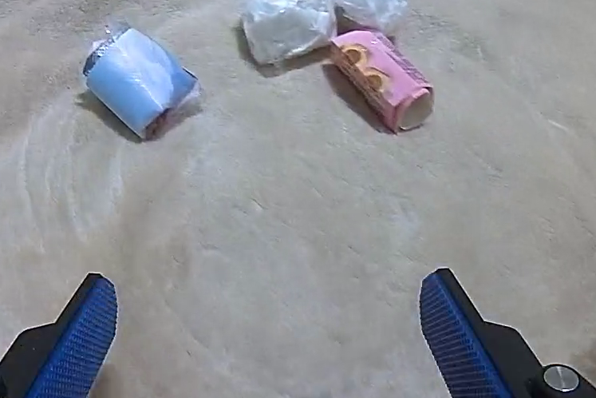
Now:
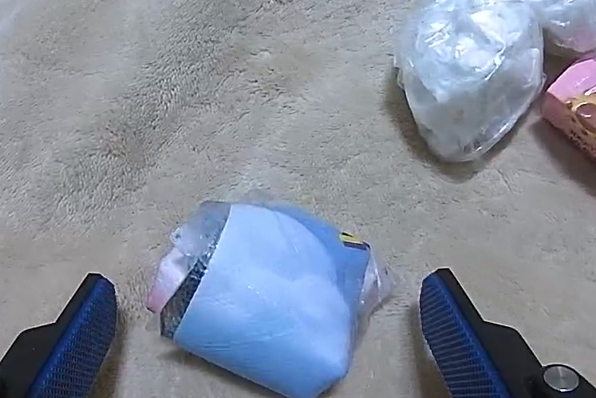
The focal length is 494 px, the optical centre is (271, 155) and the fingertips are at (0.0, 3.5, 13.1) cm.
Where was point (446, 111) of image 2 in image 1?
[258, 29]
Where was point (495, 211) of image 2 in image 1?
[280, 95]
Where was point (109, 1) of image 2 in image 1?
out of view
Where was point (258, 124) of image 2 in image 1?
[161, 20]
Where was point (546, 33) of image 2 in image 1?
[339, 8]
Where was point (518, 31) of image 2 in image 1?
out of view
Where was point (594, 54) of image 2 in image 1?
[373, 29]
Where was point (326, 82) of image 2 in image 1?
[205, 9]
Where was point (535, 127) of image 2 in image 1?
[326, 66]
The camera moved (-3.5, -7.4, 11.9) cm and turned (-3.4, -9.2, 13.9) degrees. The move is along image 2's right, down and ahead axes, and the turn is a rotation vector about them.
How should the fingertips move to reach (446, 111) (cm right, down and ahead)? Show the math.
Match in image 1: (258, 29)
Lens distortion: small
Corrected for the turn = (258, 29) rotated by (3.4, 9.2, -13.9) degrees = (303, -6)
Shift in x = 303 - 446 = -143 px
Pixels from centre = 303 - 271 = 32 px
Depth = (focal length * move right - pixels from centre * move ahead) / shift = (494 * (-3.5) - 32 * 11.9) / (-143) = (-1729 - 380.8) / (-143) = -2109.8 / (-143) = 14.8 cm
Right of the camera ~ 5.5 cm
Down from the camera ~ -1.4 cm
Offset = (right, down, depth) - fingertips = (5.5, -1.4, 14.8) - (0.0, 3.5, 13.1) = (5.5, -4.9, 1.7) cm
Between the fingers? no
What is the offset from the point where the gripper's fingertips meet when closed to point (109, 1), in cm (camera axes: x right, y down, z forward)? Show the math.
Match in image 1: out of view, so can't triangulate
Depth by eye ~ 16.7 cm
Right of the camera ~ -5.9 cm
Down from the camera ~ -5.6 cm
Offset = (right, down, depth) - fingertips = (-5.9, -5.6, 16.7) - (0.0, 3.5, 13.1) = (-5.9, -9.1, 3.6) cm
Between the fingers? no
